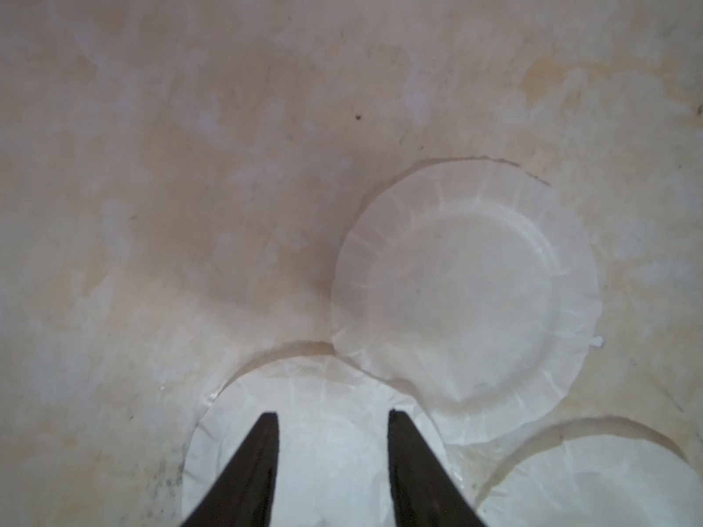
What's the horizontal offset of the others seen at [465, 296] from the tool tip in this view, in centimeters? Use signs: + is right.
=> +6
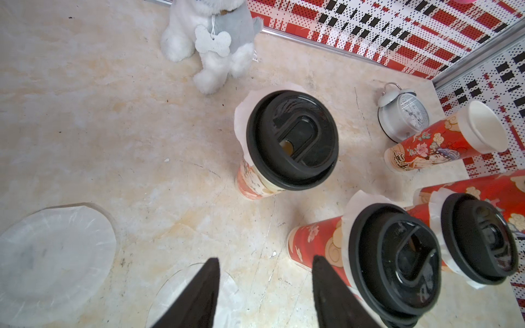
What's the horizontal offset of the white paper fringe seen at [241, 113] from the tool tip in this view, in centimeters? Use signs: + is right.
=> -2
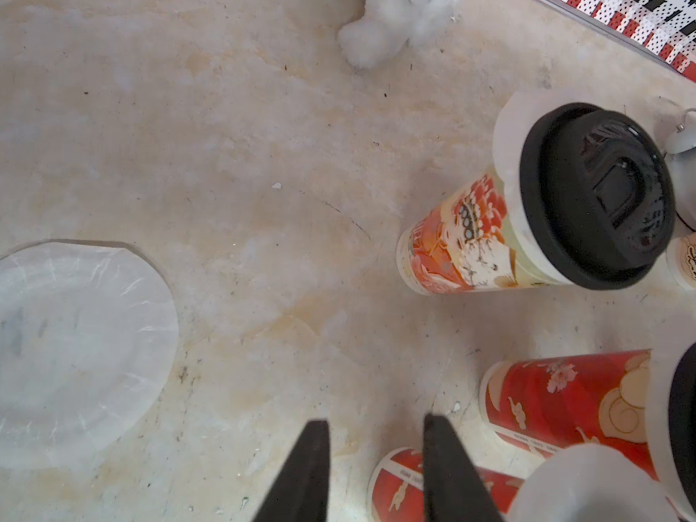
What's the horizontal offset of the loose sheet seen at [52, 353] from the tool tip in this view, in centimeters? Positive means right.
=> -19
